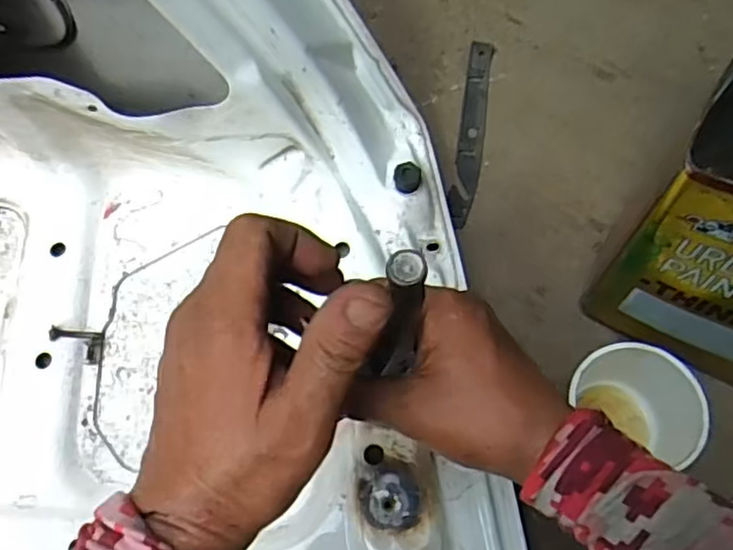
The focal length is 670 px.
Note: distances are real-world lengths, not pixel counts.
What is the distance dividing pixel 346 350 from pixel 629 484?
0.453ft

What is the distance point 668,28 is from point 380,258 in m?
0.443

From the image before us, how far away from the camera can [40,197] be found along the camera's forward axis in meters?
0.621

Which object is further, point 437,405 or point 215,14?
point 215,14

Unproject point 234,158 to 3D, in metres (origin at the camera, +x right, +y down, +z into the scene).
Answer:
(-0.113, -0.100, 0.572)

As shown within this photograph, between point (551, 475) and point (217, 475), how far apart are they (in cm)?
14.5

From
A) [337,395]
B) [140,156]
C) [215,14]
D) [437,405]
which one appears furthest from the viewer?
[140,156]

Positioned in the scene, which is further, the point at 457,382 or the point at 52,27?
the point at 52,27

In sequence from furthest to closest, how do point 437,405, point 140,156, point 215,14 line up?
point 140,156
point 215,14
point 437,405

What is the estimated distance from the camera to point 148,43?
578mm

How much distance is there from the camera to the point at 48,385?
55.2cm

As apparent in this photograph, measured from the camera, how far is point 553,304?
59.3cm

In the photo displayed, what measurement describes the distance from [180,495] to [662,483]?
195 millimetres

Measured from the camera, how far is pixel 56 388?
55.1cm

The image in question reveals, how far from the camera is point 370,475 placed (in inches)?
18.92

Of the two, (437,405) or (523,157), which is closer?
(437,405)

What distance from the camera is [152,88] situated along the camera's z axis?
0.617 meters

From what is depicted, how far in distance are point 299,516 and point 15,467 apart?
0.772 feet

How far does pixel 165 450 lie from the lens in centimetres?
25.1

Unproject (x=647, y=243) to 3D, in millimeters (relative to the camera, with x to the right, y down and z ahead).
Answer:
(188, -21, 445)

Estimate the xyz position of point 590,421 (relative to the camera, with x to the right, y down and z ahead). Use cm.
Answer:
(10.1, 6.6, 30.1)

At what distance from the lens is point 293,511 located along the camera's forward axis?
0.490 meters

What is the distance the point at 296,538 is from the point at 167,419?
0.871 feet
